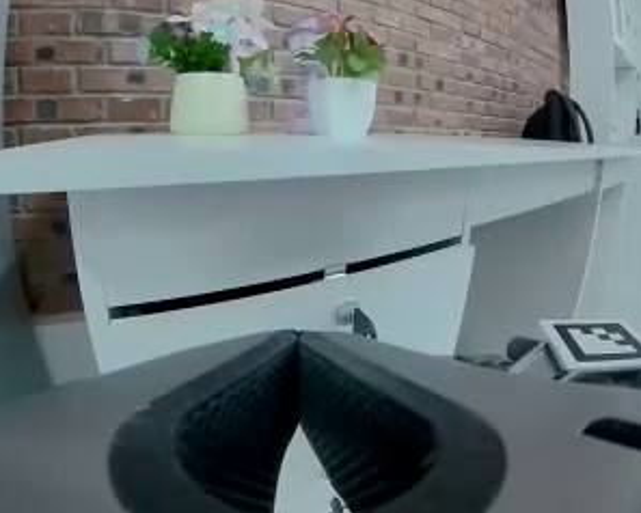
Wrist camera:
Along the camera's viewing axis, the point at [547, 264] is 0.700 m out.
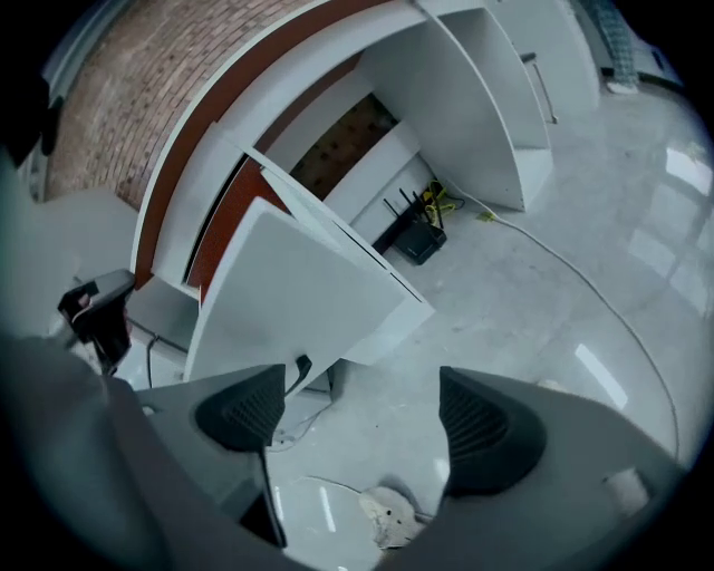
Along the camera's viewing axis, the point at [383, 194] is 0.769 m out.
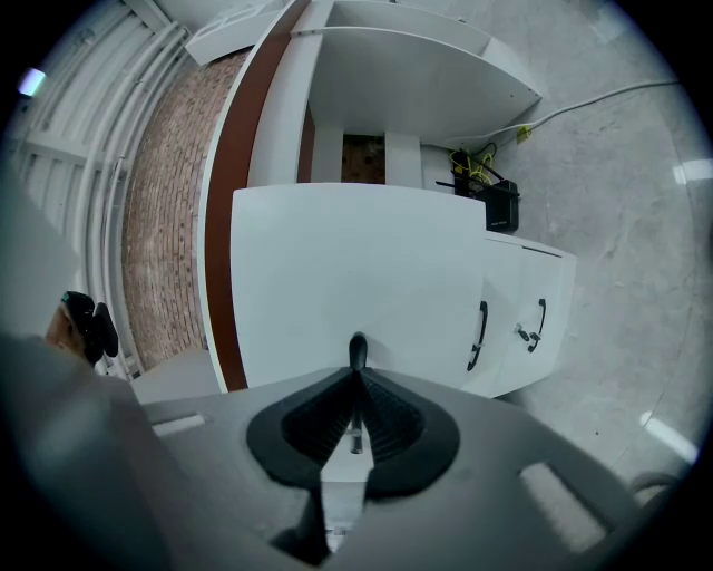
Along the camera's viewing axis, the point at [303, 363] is 0.115 m out.
